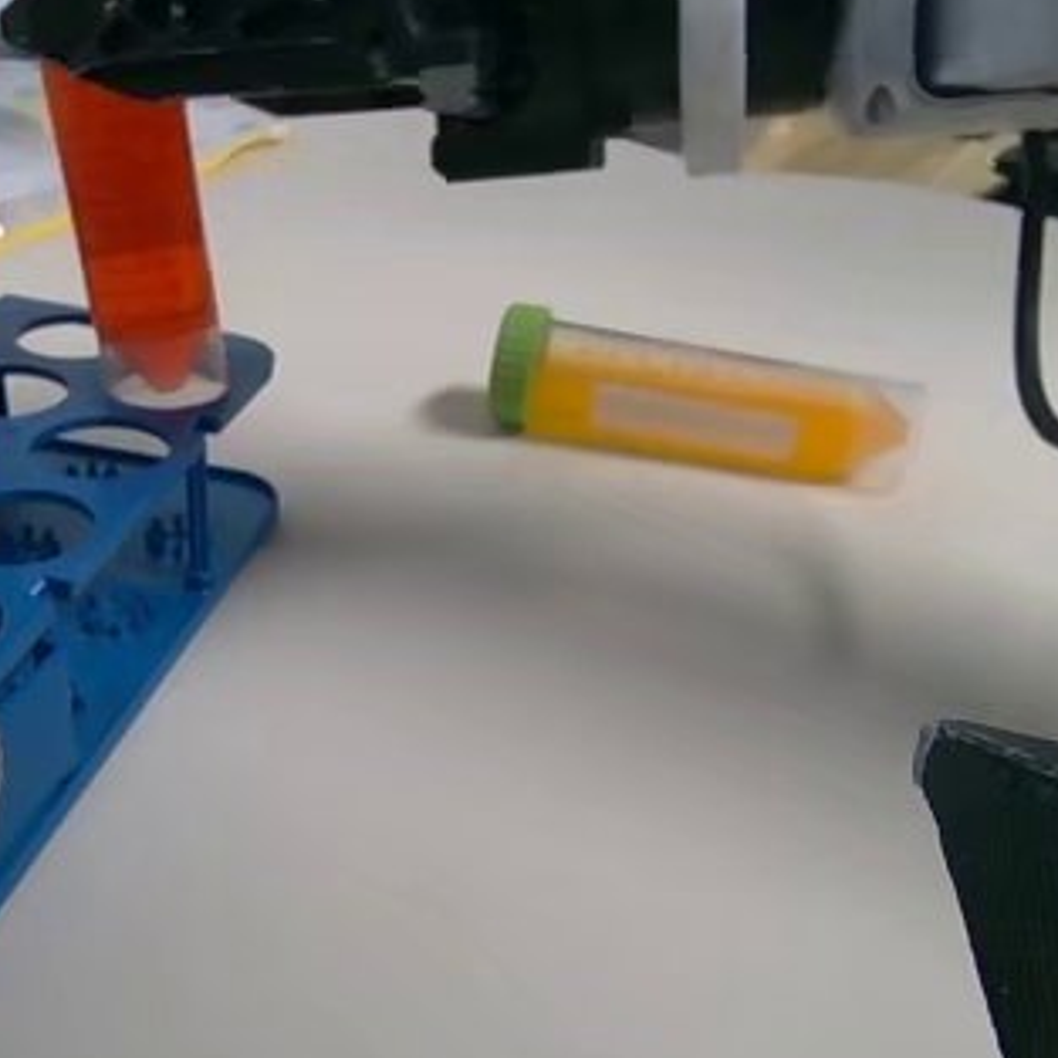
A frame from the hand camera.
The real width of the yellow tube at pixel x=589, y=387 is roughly 3.1 centimetres.
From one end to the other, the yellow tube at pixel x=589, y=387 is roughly 11.8 centimetres.
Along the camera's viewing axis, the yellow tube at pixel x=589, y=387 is 38.5 centimetres out.
